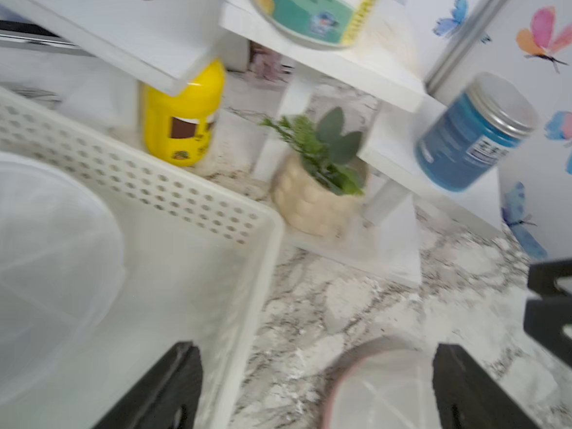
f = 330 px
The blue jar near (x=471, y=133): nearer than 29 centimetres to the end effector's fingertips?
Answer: Yes
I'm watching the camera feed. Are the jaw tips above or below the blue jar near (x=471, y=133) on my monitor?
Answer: Below
